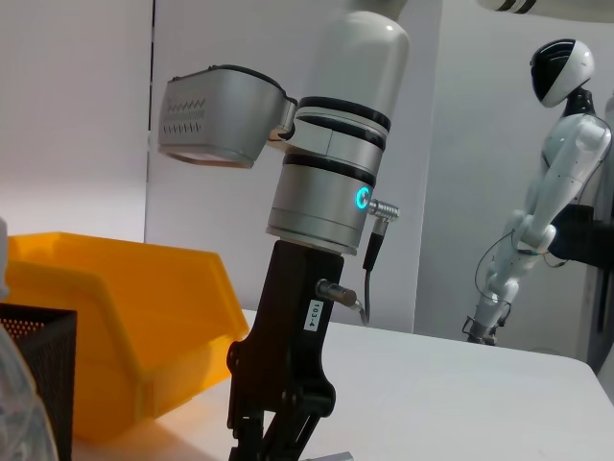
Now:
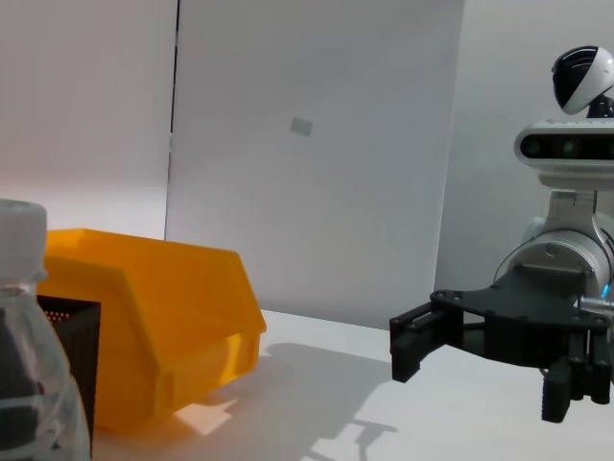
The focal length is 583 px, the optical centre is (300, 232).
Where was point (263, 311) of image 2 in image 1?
[244, 311]
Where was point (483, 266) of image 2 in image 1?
[465, 260]
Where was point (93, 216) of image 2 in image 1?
[70, 219]
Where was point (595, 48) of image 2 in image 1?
[572, 41]
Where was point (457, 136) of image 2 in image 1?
[437, 131]
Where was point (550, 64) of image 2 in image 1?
[529, 58]
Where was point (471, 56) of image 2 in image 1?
[450, 50]
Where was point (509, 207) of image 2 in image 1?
[490, 201]
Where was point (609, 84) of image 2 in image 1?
[587, 76]
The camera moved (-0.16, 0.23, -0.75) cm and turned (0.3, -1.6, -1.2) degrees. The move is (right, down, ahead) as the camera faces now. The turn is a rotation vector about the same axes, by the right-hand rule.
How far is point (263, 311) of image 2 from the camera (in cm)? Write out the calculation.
Match in image 1: (244, 311)
Lens distortion: small
With the camera's turn undone = (244, 311) rotated by (-0.3, 1.6, 1.2) degrees = (259, 313)
Parallax in x = 259 − 263 = -4 px, too small to triangulate
Depth by eye ≈ 80.4 cm
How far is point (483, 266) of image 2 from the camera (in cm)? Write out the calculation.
Match in image 1: (465, 260)
Lens distortion: small
With the camera's turn undone = (465, 260) rotated by (-0.3, 1.6, 1.2) degrees = (482, 267)
Parallax in x = 482 − 483 = -1 px, too small to triangulate
Depth by eye ≈ 250.6 cm
